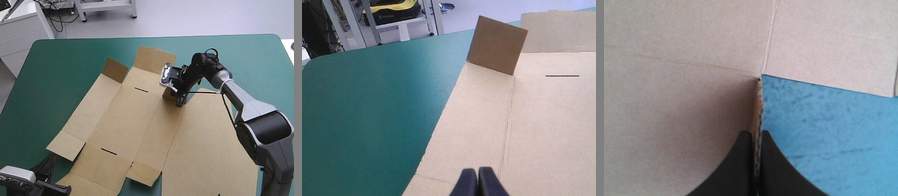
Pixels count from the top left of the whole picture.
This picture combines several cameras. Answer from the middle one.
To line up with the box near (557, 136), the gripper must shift right.
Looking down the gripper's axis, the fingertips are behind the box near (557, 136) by 0.207 m.
